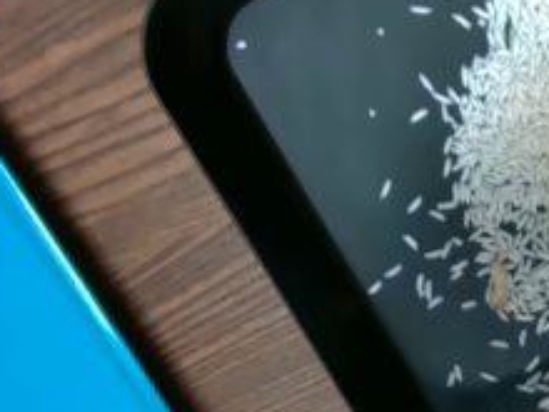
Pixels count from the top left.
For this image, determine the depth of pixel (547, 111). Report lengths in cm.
24.7

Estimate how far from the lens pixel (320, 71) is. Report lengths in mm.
263

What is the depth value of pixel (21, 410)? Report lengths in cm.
31.6

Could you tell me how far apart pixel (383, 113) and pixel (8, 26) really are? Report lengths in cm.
12.4

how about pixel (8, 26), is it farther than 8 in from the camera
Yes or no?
yes

